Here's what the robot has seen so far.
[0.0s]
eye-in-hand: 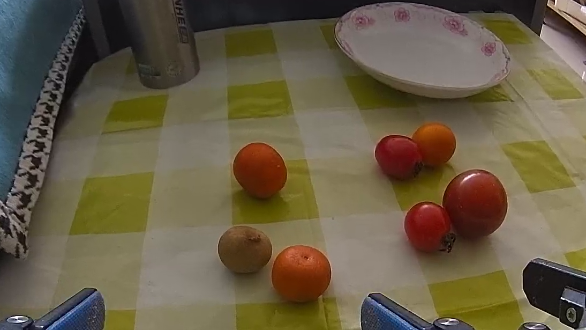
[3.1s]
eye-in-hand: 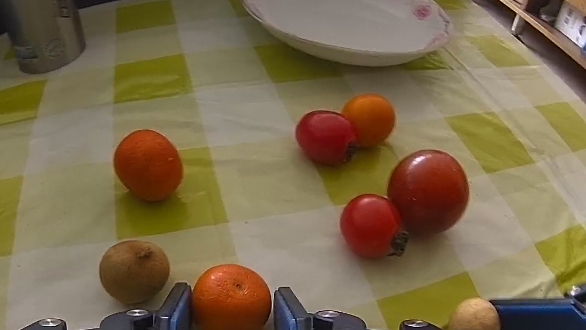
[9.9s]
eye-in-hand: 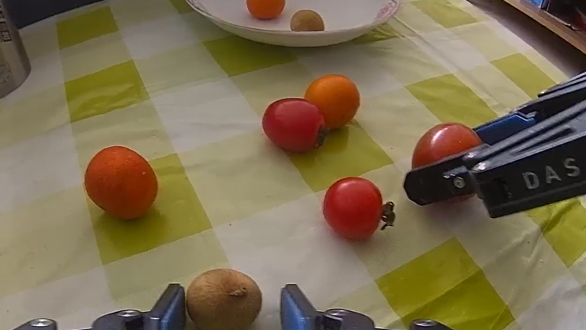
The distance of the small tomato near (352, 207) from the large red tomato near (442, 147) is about 57 mm.
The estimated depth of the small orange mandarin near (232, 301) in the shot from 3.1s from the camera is 135 mm.
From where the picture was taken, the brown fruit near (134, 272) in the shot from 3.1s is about 153 mm away.
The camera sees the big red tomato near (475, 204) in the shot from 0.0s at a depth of 206 mm.
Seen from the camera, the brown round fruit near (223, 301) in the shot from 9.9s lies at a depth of 139 mm.
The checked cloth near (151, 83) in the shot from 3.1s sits 273 mm from the camera.
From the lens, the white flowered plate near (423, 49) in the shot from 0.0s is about 366 mm away.
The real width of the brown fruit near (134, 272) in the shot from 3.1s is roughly 29 mm.
